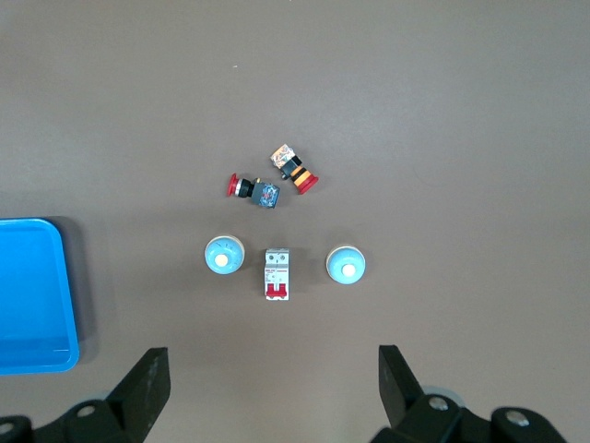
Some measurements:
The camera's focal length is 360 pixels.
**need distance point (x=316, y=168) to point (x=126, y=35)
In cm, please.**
35 cm

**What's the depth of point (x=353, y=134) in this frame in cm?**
56 cm

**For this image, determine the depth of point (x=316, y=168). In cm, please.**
57 cm

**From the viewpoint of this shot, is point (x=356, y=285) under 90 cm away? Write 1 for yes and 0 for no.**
1

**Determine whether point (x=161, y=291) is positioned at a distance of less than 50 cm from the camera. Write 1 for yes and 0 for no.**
0

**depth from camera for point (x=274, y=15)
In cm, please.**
53 cm

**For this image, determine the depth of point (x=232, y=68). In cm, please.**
54 cm

